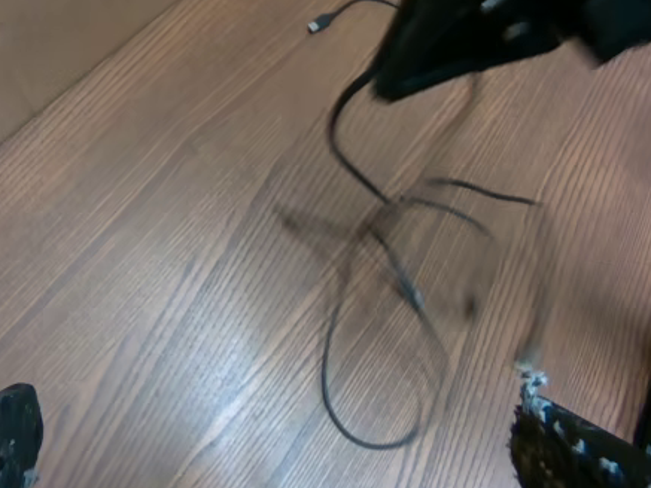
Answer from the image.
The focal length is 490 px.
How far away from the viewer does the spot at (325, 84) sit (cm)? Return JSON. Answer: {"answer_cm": 64.4}
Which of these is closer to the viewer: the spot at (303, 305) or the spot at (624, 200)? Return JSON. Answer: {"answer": "spot at (303, 305)"}
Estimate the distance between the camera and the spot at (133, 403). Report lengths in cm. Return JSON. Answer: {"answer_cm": 44.2}
